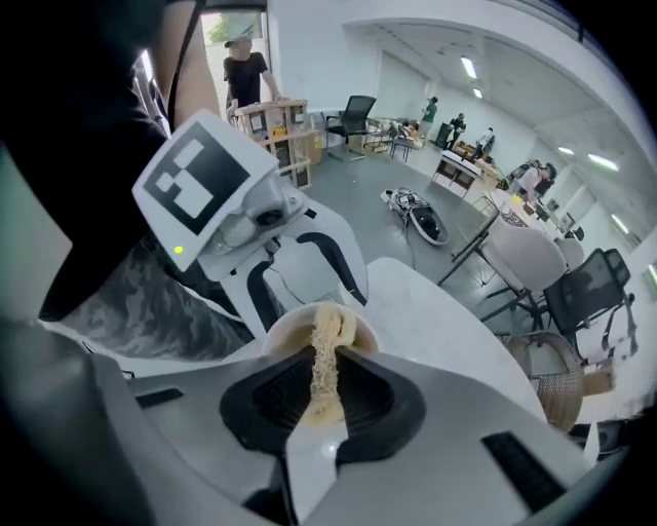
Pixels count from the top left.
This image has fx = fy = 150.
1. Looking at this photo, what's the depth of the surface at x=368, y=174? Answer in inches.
70.8 in
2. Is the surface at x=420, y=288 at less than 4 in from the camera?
No
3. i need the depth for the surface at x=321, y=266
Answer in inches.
42.7 in
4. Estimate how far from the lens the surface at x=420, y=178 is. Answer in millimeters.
1870 mm
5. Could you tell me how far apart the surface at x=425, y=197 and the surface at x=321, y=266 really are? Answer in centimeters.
155.5 cm
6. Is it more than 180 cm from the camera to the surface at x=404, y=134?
Yes
